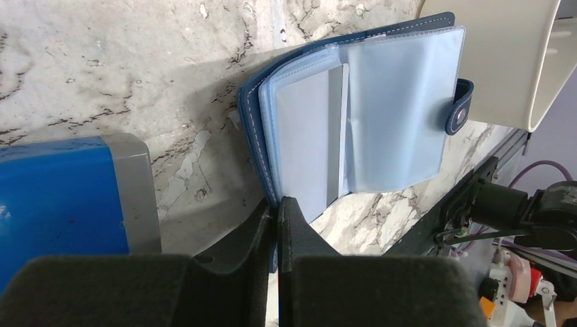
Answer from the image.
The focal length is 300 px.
ok so pixel column 503, row 211 and pixel column 24, row 206, which one is further away from the camera in this shot
A. pixel column 24, row 206
B. pixel column 503, row 211
=> B.
Pixel column 503, row 211 to the bright blue block at column 55, row 198, how far?
A. 115.9 cm
B. 183.4 cm
C. 73.2 cm
D. 46.3 cm
=> D.
Depth reading at the bright blue block at column 55, row 198?
A. 7.8 cm
B. 15.7 cm
=> A.
Can you tell how far pixel column 480, row 129 is from the camera?
A. 39.7 cm
B. 22.4 cm
=> A.
